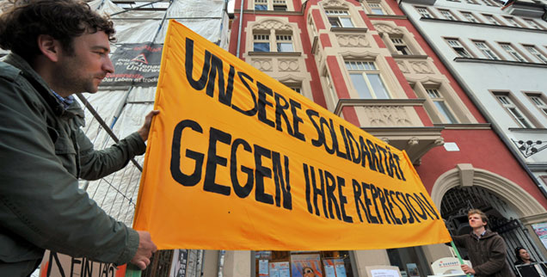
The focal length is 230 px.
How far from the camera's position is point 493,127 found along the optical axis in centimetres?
852

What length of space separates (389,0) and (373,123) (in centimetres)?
1171

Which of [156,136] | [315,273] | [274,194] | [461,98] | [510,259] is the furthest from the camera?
[461,98]

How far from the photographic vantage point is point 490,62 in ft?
35.8

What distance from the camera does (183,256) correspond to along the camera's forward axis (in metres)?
3.60

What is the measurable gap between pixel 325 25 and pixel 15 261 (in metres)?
10.7

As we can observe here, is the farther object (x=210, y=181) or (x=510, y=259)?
(x=510, y=259)

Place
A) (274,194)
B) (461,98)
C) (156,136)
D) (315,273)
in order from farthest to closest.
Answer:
(461,98)
(315,273)
(274,194)
(156,136)

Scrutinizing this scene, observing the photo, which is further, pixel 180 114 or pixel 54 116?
pixel 180 114

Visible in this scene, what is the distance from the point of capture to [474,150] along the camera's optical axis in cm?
786

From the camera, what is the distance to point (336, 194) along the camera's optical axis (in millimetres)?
2402

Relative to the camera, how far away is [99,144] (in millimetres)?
3994

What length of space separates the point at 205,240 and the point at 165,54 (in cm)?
137

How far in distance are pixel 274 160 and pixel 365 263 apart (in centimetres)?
453

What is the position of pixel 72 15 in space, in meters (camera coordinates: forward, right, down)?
(1.17, -1.00, -0.62)

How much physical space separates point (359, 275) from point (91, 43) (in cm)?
594

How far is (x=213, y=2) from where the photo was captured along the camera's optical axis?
9.29 metres

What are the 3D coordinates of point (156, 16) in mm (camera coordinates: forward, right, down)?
(8406, -4177, -4362)

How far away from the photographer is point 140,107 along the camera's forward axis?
220 inches

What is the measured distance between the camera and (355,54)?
853 centimetres

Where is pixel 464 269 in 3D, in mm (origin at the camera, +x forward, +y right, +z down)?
(2963, 2406, 1657)

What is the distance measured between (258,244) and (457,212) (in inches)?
420

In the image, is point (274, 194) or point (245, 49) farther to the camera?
point (245, 49)
